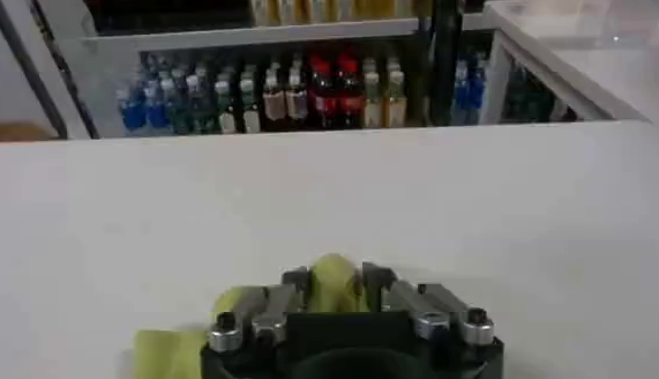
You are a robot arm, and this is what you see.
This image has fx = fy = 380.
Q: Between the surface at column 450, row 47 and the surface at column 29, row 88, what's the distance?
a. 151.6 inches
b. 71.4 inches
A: b
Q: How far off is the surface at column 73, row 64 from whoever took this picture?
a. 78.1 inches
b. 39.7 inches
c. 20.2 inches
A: b
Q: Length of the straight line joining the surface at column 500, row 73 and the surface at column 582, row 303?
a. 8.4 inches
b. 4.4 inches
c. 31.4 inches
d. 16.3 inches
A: c
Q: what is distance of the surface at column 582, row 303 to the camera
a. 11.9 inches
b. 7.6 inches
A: b
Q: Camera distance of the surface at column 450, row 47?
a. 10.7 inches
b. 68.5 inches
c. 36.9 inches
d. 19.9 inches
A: c
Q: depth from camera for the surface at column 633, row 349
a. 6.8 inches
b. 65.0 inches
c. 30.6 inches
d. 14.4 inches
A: a
